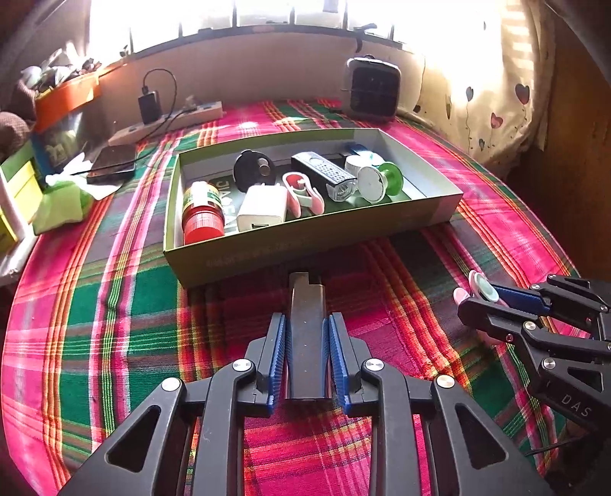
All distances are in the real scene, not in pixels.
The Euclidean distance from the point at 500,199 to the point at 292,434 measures 374 mm.
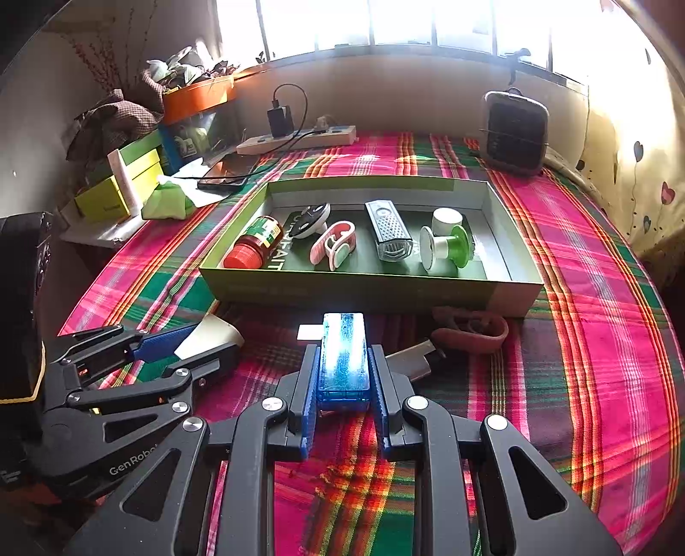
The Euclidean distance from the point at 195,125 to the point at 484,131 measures 622 mm.
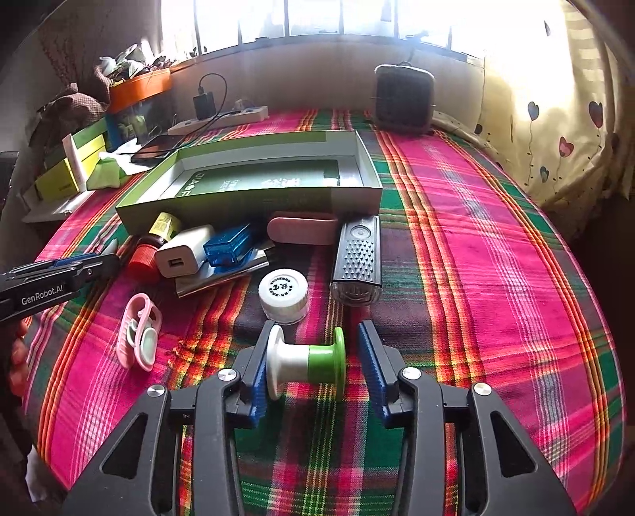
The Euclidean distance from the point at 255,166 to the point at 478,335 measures 278 mm.
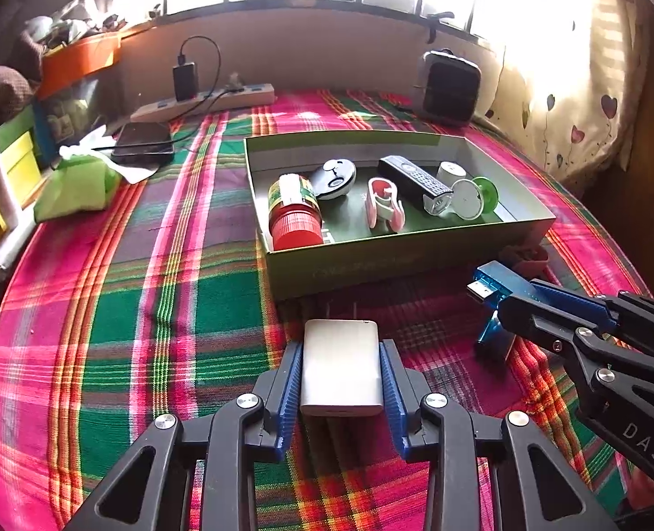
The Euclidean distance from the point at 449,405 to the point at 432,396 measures 6 mm.
